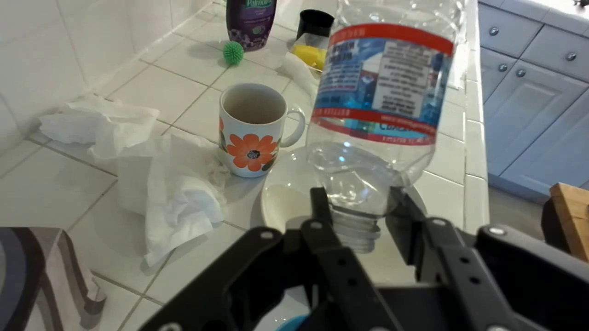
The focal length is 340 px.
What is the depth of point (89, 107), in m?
0.463
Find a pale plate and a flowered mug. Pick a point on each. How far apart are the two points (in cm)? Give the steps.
Pale plate: at (291, 178), depth ≈ 45.4 cm
Flowered mug: at (254, 109), depth ≈ 44.0 cm
Gap across the image ≈ 10.2 cm
Depth gap = 45.4 − 44.0 = 1.4 cm
Total distance = √(gap across the image² + depth gap²) = √(10.2² + 1.4²) = 10.3 cm
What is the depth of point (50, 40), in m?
0.415
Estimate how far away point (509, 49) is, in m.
1.343
